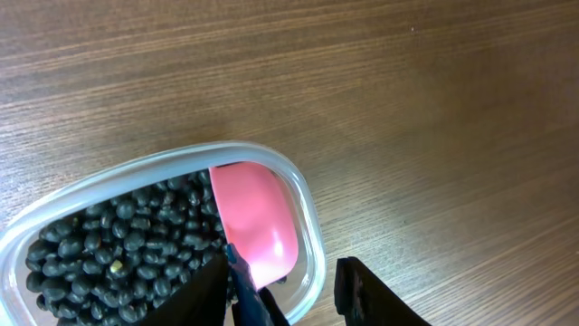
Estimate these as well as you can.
(1) how far till the fingertips are even with the bowl at (151, 168)
[A] 5cm
[B] 8cm
[C] 13cm
Solution: [A] 5cm
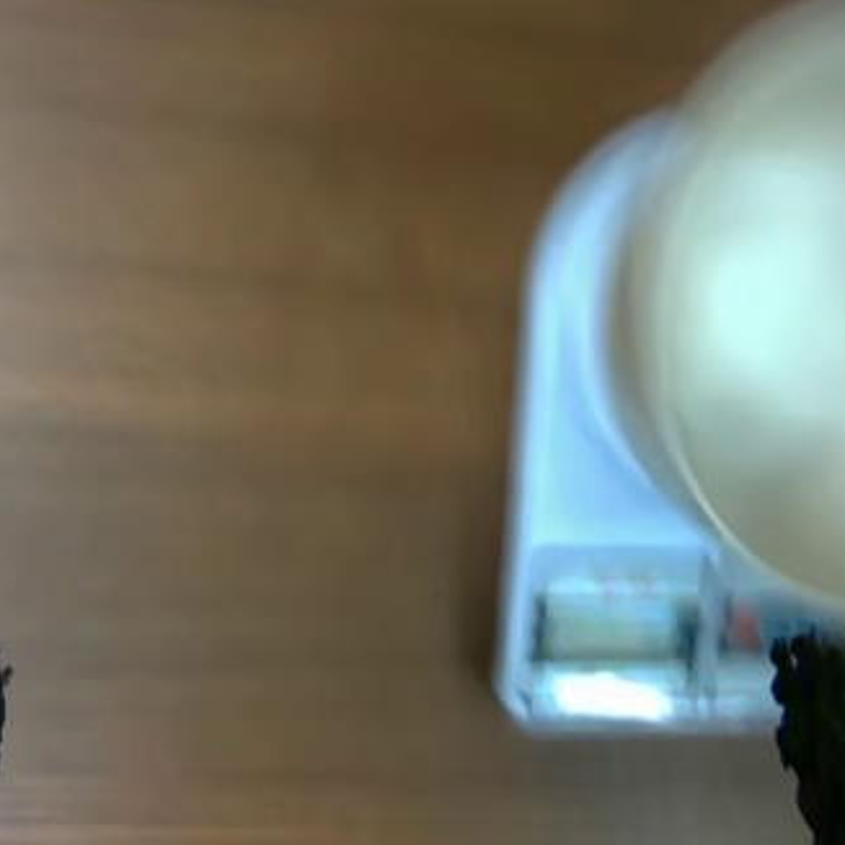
(2) how far till the fingertips are even with the scale at (647, 621)
[A] 16cm
[B] 10cm
Solution: [A] 16cm
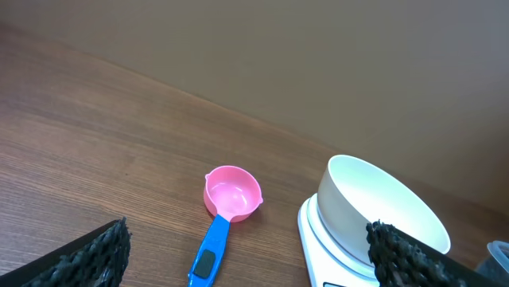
(3) how far till the fingertips are even with the pink scoop at (232, 191)
[A] 46cm
[B] 23cm
Solution: [B] 23cm
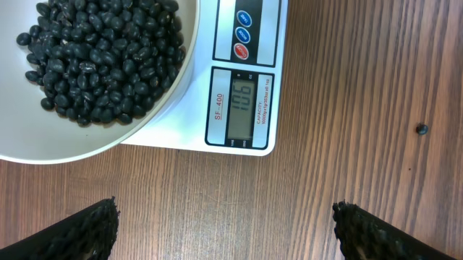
(4) how far till the fingertips are even with the scale at (221, 120)
[A] 6cm
[B] 12cm
Solution: [B] 12cm
